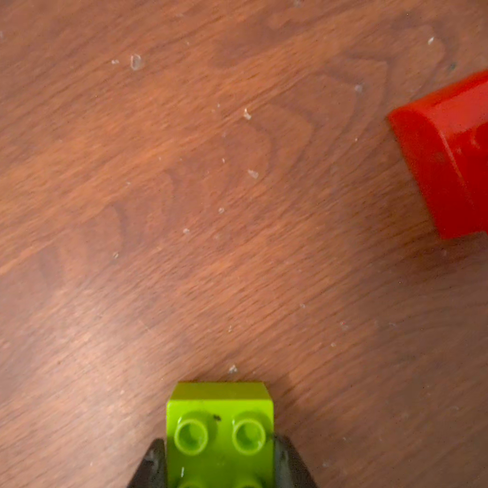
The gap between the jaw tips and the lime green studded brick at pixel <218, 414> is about 14 millimeters.
